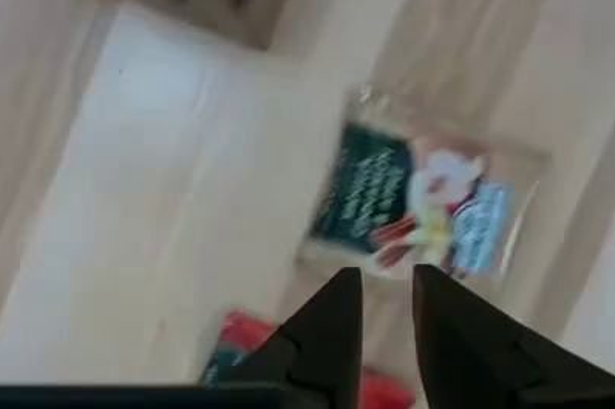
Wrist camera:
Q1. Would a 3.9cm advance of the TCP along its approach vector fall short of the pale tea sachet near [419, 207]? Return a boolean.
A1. true

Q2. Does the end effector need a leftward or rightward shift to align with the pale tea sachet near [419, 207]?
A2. right

